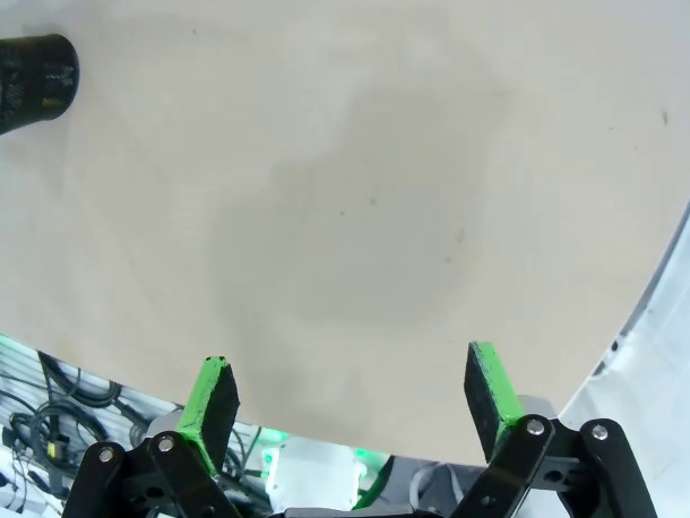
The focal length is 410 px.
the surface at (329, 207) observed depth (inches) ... 12.7
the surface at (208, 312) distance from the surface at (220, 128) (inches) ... 6.7
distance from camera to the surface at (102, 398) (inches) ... 24.2
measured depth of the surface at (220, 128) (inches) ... 11.7
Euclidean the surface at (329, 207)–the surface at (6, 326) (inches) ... 17.8
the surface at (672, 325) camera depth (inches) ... 42.6
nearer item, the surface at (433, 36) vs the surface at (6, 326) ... surface at (433, 36)
